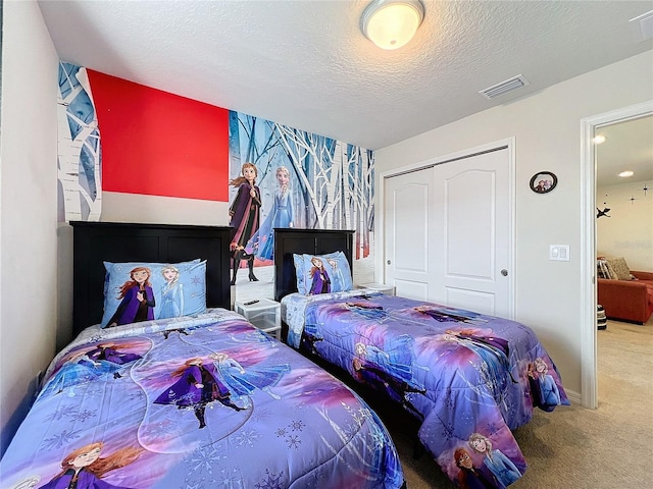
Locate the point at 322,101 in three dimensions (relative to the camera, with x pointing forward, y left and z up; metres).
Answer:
(2.39, 0.03, 1.21)

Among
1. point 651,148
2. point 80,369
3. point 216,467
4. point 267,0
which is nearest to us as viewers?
point 216,467

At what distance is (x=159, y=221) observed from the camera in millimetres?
2221

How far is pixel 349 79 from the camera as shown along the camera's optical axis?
81.8 inches

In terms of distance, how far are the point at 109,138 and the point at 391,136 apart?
8.58 feet

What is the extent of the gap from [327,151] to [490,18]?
192 cm

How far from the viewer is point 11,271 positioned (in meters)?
1.14

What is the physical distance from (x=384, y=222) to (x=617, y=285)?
361 centimetres

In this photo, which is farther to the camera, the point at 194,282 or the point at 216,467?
the point at 194,282

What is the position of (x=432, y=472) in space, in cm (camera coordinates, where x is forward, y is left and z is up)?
(147, -55, -119)

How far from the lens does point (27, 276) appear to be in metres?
1.29

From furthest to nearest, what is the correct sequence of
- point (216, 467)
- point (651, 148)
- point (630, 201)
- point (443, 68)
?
point (630, 201) → point (651, 148) → point (443, 68) → point (216, 467)

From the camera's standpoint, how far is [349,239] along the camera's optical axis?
3.32 m

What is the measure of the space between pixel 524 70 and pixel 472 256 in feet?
5.03

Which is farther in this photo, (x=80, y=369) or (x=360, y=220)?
(x=360, y=220)

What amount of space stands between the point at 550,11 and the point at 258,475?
2.39m

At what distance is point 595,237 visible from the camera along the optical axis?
2094mm

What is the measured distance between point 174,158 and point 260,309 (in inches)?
55.8

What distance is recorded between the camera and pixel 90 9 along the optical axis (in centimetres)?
145

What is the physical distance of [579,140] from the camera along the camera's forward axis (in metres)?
2.08

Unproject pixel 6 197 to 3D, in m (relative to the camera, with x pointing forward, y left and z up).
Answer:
(1.09, 1.23, 0.18)

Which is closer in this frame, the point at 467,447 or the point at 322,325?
the point at 467,447

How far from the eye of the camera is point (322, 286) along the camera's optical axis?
2662 millimetres
